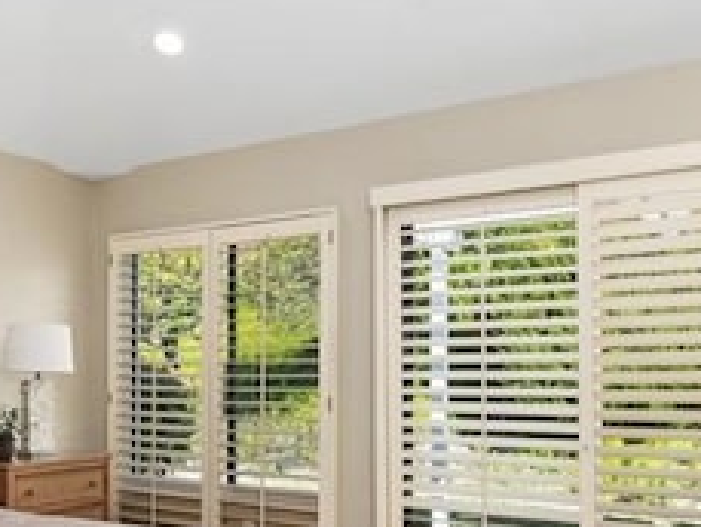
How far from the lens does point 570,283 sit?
13.0ft

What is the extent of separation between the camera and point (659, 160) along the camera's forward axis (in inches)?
151

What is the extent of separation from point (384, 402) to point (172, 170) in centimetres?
191

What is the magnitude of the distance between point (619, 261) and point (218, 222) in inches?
82.8

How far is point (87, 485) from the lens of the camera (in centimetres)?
445

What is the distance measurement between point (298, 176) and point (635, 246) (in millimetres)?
1725

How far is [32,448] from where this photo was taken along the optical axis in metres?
4.56

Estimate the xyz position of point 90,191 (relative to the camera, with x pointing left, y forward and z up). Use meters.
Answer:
(1.65, 5.39, 0.45)

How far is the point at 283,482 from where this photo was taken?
451 cm

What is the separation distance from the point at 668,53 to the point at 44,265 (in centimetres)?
330

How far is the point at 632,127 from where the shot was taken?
400 cm

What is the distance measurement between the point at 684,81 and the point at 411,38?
108 centimetres

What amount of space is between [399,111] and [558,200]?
90cm

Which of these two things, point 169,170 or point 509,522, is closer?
point 509,522

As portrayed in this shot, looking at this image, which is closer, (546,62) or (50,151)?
(546,62)

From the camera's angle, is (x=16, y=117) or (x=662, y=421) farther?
(x=16, y=117)

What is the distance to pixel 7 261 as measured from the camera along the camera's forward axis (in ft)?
15.5

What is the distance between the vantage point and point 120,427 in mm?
5031

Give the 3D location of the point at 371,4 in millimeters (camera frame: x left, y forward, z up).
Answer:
(-45, 3720, 997)

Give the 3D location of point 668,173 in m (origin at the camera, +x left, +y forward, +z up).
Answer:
(-1.21, 3.85, 0.32)

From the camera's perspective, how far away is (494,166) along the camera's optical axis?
4.26 m
